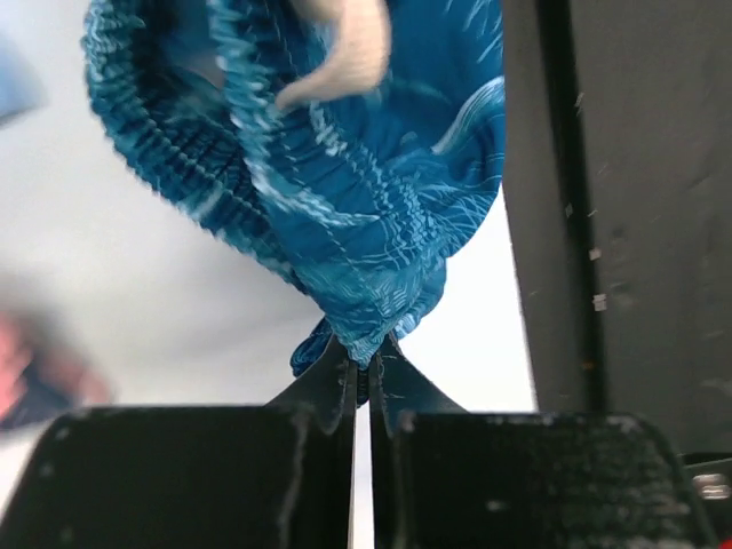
### What is the distance between the camera and point [26, 388]? [m]
The depth is 0.232 m.

### How far is point [251, 415] from where the picture was taken? [m]
Point [251, 415] sits about 0.035 m away.

### Compute the norm of the vector from point [86, 209] to point [317, 317]. [m]
The distance is about 0.136 m.

### Please compute the straight-line distance between point [649, 77] and point [402, 380]. [m]
Close to 0.214 m.

### Work out how far point [317, 317] is from the camera's viewpoint. [m]
Maybe 0.249 m.

### Guess how far point [652, 116] is from the lens. [m]
Around 0.220 m.

### Could you work out the distance between point [251, 415] and point [26, 388]? [m]
Roughly 0.265 m.

